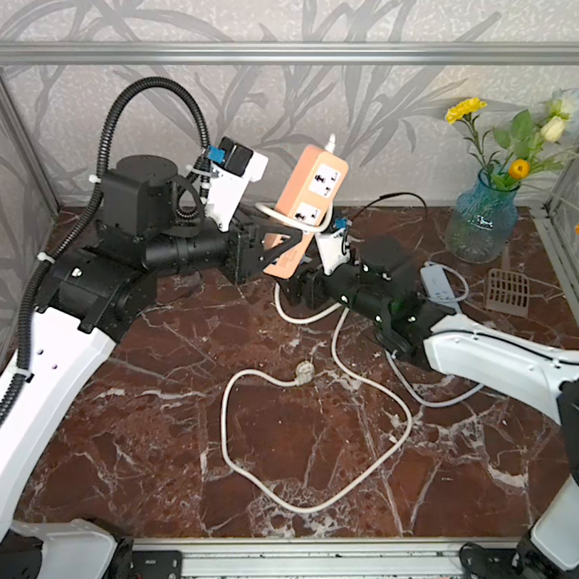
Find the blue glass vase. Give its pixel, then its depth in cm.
(481, 224), 104.8 cm
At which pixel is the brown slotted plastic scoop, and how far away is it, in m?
(508, 290), 1.051 m
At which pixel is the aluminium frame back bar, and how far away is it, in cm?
(215, 54), 137.5 cm
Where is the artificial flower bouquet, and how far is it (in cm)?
(510, 157), 102.5 cm
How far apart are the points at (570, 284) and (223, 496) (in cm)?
82.6
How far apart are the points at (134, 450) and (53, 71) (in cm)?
71.6
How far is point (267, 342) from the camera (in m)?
1.005
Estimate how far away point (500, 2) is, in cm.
92.0
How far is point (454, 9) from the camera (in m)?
0.924
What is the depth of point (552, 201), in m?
1.243
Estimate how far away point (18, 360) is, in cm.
43.4
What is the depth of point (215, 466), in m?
0.856
